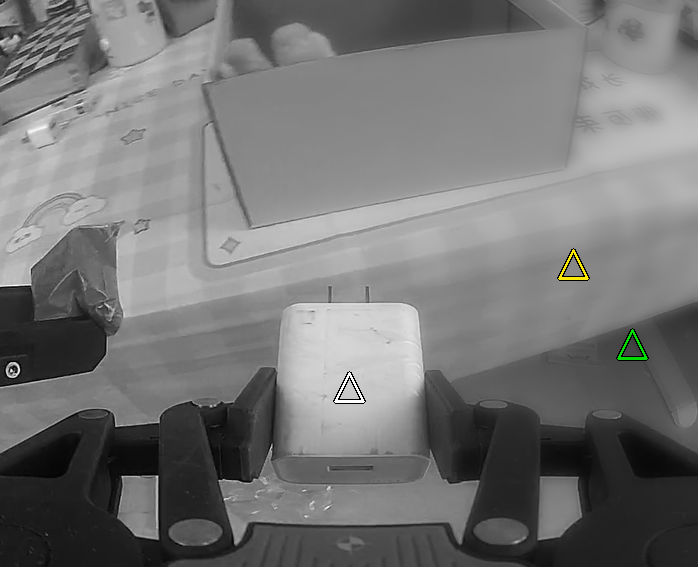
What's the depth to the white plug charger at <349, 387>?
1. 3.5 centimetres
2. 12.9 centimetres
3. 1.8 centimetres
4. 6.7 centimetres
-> 2.
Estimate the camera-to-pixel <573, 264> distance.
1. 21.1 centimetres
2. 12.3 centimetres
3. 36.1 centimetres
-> 3.
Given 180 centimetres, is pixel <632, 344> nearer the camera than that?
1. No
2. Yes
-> 2.
